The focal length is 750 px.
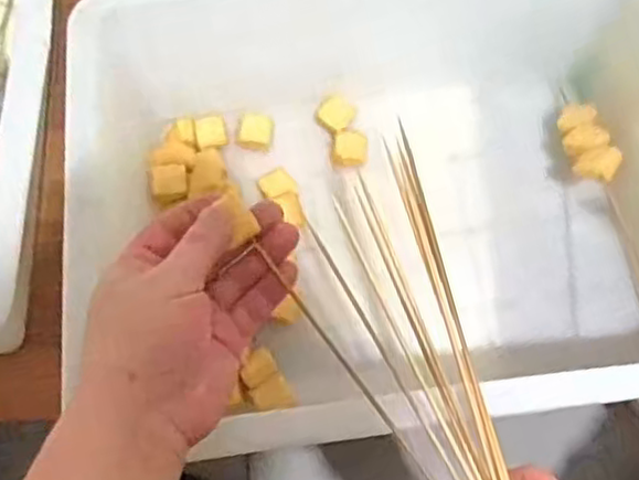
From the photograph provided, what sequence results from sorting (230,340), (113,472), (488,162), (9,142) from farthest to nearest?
(488,162), (9,142), (230,340), (113,472)

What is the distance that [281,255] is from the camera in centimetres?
39.9

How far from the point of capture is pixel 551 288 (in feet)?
1.796

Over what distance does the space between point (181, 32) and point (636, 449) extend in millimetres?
611

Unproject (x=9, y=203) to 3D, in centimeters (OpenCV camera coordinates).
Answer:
(-18.6, -2.2, 46.4)

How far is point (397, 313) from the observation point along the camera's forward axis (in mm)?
562

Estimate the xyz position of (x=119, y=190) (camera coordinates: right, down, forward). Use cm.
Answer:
(-13.2, -3.3, 50.8)

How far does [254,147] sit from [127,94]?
0.106 meters

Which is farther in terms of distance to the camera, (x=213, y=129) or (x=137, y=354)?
(x=213, y=129)

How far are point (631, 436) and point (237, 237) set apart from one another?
574 millimetres

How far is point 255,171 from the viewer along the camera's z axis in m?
0.595

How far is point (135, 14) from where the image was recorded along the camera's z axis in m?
0.571

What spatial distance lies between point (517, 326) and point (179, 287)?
277 millimetres

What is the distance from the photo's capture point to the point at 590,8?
1.782 feet

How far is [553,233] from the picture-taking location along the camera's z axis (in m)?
0.567

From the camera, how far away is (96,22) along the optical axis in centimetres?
49.3

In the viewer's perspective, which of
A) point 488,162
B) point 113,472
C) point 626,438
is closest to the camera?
point 113,472

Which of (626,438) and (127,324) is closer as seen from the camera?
(127,324)

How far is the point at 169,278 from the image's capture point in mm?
355

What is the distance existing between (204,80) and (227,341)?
0.281 meters

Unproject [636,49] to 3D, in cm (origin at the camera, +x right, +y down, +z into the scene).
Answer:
(22.4, -13.5, 52.1)

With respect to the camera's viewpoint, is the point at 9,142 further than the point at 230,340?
Yes

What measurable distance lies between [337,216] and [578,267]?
0.188m
